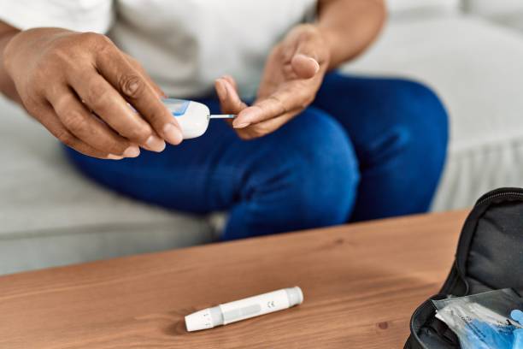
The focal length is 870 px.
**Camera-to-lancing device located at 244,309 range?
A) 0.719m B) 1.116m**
A) 0.719m

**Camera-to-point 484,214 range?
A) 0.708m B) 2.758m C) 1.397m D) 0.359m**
A) 0.708m

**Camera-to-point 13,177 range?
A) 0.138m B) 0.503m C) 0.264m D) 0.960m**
D) 0.960m

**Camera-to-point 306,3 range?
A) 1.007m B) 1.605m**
A) 1.007m

